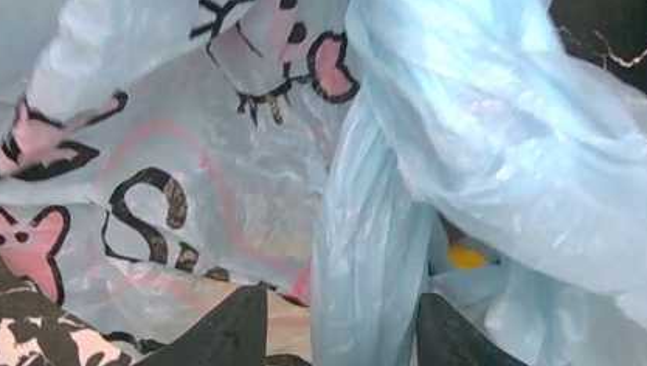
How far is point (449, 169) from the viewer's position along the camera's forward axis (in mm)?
105

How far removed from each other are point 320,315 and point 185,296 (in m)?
0.08

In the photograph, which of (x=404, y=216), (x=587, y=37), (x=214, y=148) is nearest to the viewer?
(x=404, y=216)

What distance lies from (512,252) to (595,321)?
0.110 ft

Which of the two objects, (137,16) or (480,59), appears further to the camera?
(137,16)

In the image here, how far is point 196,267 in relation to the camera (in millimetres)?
193

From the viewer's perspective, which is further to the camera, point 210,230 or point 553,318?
point 210,230

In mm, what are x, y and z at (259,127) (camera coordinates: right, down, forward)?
(-16, -14, 177)

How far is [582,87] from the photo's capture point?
110 millimetres

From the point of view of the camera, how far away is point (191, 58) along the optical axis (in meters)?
0.17

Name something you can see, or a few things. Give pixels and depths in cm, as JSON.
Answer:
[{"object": "bag", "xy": [509, 127], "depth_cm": 10.4}]

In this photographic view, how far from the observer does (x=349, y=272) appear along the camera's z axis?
12.9 centimetres

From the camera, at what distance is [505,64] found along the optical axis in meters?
0.10

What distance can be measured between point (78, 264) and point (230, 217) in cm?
5.4

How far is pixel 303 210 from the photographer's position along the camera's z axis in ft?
0.61

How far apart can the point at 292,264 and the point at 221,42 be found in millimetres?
65

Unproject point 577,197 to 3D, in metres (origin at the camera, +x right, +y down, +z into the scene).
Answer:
(0.041, 0.002, 0.107)

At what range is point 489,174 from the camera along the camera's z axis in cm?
10.3
